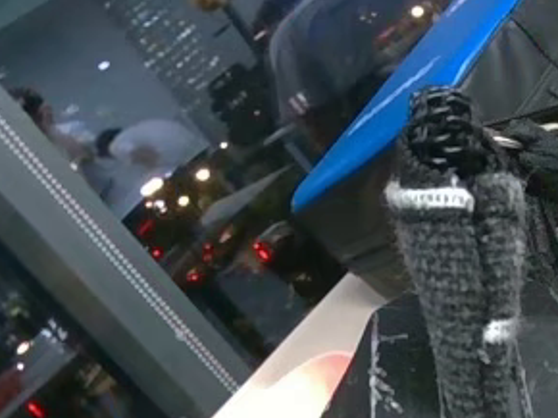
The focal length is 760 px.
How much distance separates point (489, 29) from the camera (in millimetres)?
401

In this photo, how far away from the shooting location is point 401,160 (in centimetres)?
7.5

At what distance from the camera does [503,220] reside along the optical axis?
2.66 inches

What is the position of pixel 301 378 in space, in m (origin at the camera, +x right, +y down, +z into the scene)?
(0.013, 0.098, 0.436)

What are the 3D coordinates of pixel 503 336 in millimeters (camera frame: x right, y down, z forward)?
(20, 11, 66)

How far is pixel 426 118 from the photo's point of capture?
0.075 meters

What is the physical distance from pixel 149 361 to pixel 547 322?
80.8 cm

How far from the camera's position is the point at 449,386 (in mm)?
66

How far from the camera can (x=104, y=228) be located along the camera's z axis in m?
0.827

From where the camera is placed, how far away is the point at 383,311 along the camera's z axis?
77mm

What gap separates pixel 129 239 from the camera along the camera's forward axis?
2.723ft

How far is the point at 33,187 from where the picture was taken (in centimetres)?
81.6

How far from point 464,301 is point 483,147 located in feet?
0.054

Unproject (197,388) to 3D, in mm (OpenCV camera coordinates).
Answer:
(-87, 195, 831)
